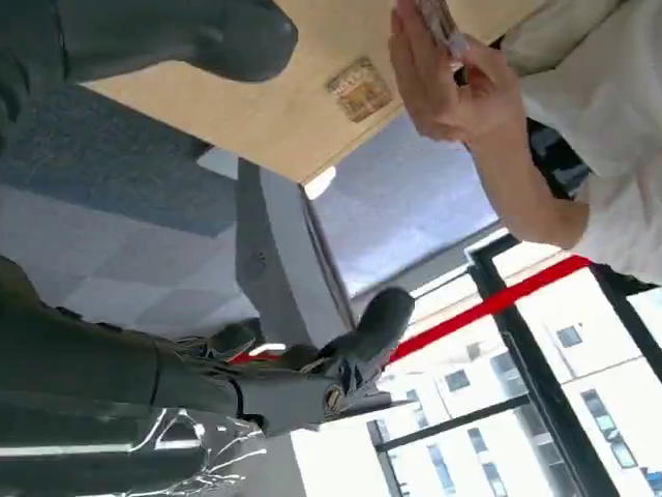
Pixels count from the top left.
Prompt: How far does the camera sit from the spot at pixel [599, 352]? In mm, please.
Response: 3023 millimeters

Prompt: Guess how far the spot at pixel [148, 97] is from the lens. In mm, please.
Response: 440 millimeters

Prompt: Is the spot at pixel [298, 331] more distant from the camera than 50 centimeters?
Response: yes

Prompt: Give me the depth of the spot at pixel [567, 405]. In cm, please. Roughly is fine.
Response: 297 centimeters

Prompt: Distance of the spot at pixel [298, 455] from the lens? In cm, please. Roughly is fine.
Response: 281 centimeters

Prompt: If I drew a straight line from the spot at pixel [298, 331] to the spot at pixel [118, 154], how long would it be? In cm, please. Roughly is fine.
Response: 86 centimeters

